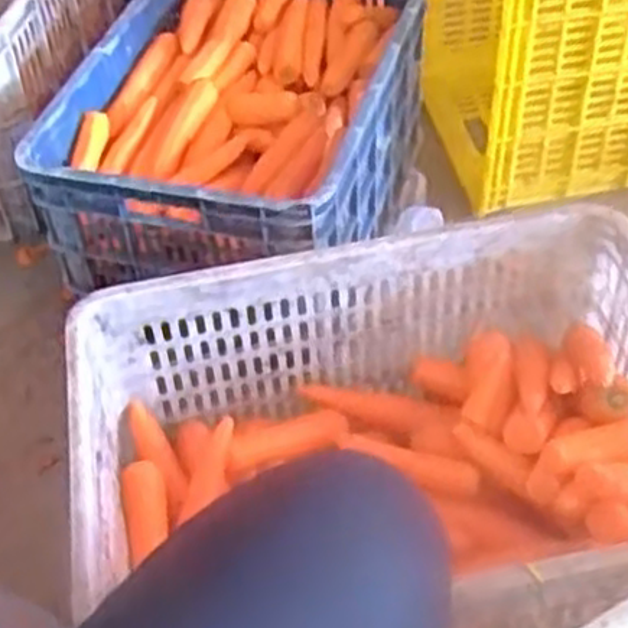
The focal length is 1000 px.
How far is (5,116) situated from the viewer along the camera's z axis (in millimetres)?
1247

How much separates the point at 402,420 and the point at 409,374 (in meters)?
0.07

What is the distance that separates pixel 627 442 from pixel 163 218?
20.35 inches

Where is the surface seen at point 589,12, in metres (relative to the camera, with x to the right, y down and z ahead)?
(0.318, -0.349, 1.153)

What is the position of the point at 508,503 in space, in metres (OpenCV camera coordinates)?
(0.173, 0.167, 0.906)

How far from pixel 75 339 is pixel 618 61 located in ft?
2.46

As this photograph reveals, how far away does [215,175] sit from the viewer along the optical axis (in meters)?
1.21

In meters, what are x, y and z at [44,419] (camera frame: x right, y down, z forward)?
(-0.318, 0.123, 1.178)

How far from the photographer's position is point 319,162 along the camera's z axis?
1.17 metres

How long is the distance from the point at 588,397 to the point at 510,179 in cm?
45.1

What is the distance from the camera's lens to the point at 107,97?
1236 millimetres

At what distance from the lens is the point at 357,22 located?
1334 mm

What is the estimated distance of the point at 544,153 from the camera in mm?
1300

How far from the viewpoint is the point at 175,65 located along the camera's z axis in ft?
4.16

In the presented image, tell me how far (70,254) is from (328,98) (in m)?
0.37

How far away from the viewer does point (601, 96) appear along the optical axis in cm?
125.2

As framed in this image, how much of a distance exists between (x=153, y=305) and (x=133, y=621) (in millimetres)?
450

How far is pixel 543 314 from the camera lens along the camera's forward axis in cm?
102.1
